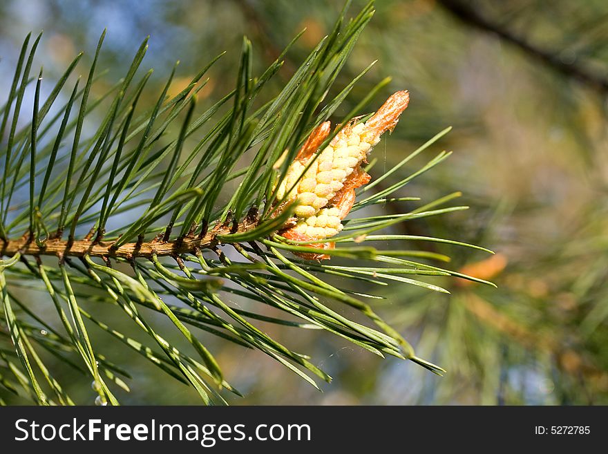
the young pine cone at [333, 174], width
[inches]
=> 0.5in
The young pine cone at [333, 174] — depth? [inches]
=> 6.0in
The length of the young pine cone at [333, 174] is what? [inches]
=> 1.3in
